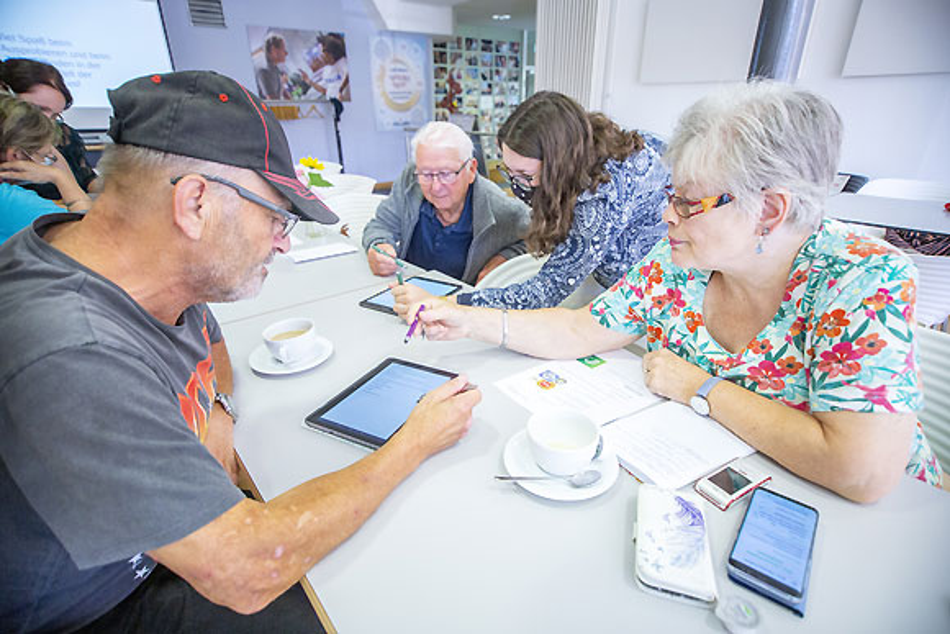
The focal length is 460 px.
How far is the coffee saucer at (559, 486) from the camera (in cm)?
77.7
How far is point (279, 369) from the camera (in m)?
1.160
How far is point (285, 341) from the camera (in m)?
1.154
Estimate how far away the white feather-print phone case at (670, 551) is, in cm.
63.4
